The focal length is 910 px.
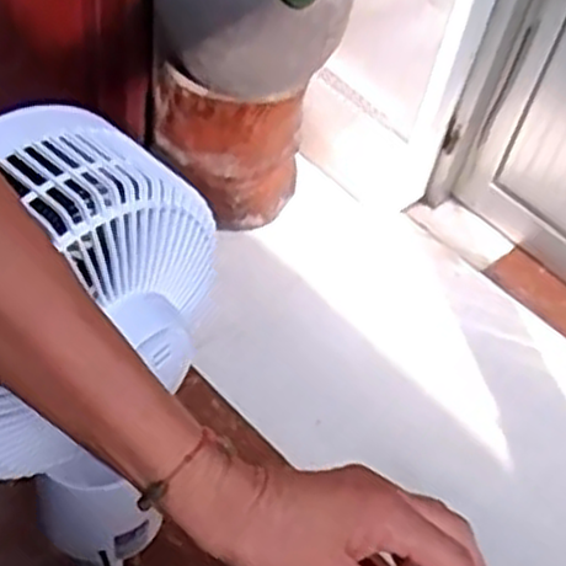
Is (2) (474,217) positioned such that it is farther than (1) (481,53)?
Yes

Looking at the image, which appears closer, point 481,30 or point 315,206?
point 481,30

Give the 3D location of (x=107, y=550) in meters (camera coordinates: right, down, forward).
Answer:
(-0.133, 0.203, 0.668)

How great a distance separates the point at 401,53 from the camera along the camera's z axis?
62.17 inches

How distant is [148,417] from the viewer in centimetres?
36.2

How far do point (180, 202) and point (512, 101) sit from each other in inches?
49.77

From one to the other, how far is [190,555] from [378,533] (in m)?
0.92

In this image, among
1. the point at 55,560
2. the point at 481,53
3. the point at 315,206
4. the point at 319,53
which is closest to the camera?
the point at 55,560

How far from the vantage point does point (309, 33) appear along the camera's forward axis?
141.0 cm

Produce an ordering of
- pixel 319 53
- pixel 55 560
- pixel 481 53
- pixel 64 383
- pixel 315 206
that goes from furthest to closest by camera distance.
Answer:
pixel 315 206
pixel 481 53
pixel 319 53
pixel 55 560
pixel 64 383

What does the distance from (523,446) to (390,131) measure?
0.60m

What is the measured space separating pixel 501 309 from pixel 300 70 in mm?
579

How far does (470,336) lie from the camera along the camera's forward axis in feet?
5.24

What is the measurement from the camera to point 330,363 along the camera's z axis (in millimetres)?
1503

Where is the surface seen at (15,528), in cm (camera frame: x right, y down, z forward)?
(-37.5, 34.3, 122.7)

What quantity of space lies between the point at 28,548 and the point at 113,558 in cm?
61.4

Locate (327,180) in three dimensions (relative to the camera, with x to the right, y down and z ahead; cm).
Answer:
(8.5, -19.7, 179.8)

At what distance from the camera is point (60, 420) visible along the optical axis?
1.225 ft

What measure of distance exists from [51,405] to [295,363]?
3.715 feet

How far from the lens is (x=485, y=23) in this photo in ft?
4.95

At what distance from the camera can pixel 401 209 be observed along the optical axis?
6.029ft

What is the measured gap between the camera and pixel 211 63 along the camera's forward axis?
1.43 meters
